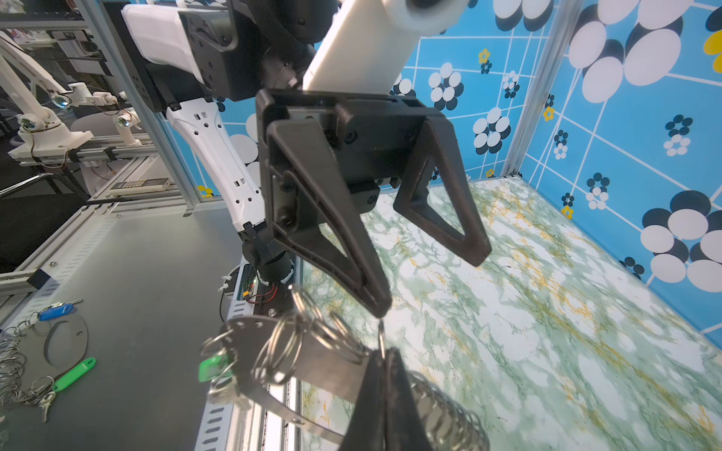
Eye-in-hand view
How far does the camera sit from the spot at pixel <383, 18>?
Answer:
11.2 cm
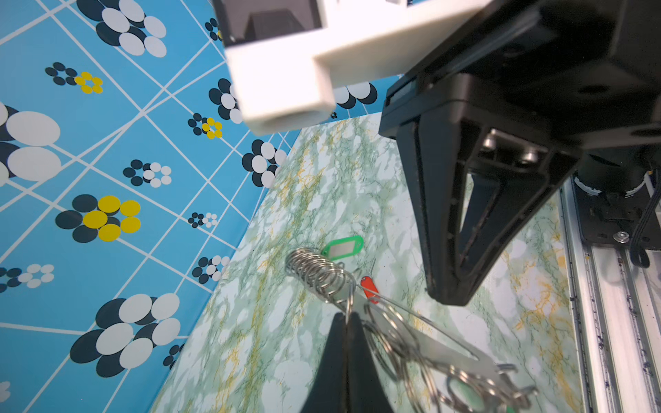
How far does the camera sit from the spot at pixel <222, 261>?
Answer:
66.3 cm
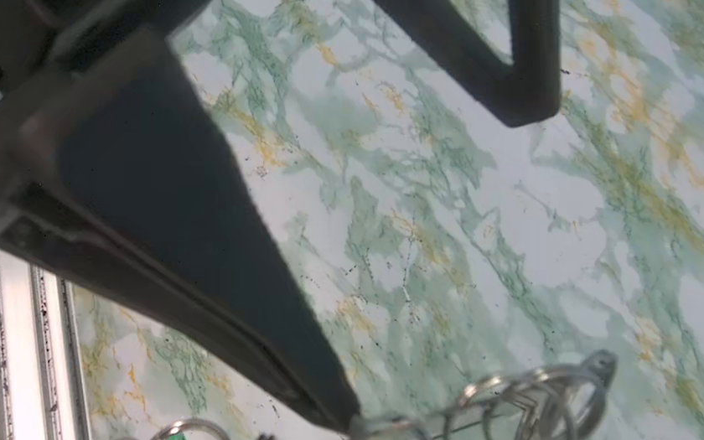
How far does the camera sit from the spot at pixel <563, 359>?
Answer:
44.5 cm
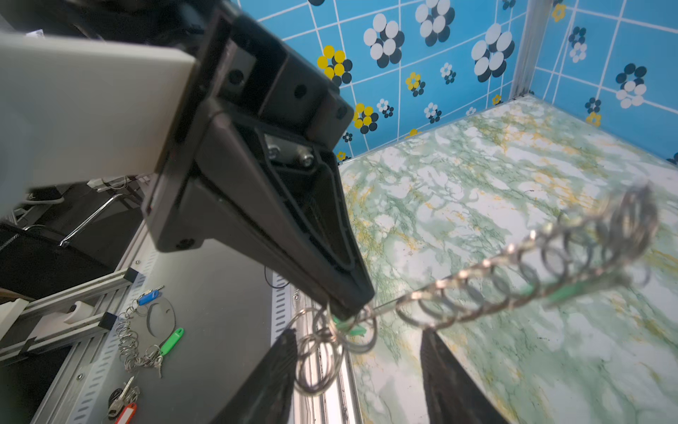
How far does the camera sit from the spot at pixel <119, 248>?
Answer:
123.6 cm
